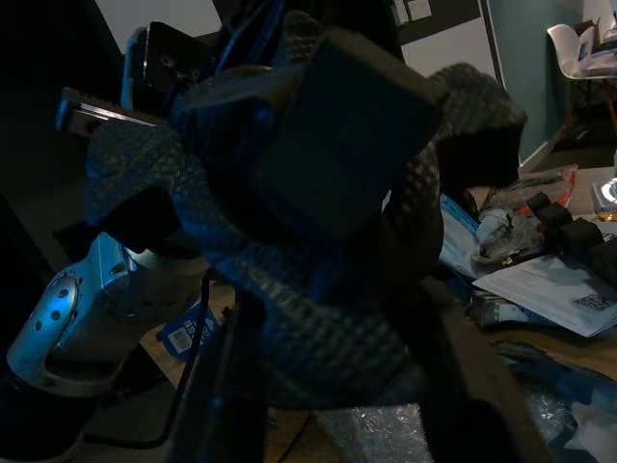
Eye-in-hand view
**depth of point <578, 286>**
33.7 centimeters.

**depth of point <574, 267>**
36.6 centimeters.

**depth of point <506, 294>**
35.7 centimeters.

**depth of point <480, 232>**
48.8 centimeters.

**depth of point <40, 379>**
22.1 centimeters.

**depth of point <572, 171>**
62.5 centimeters.

